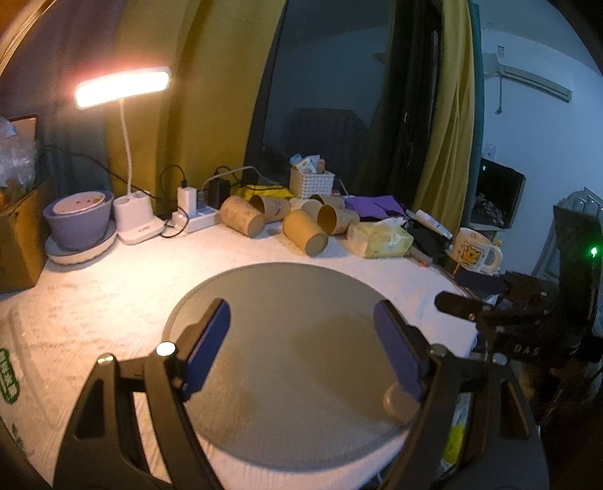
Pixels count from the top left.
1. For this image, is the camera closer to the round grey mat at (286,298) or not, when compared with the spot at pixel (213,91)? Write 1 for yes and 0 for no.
1
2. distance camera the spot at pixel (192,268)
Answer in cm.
It's roughly 33.9 cm from the lens.
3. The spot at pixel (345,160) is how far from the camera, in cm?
Estimated at 96.7 cm.
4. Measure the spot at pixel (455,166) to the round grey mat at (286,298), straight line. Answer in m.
Around 1.130 m, point to point.
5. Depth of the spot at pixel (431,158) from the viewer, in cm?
Around 95.6 cm.
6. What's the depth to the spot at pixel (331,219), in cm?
About 50.4 cm.
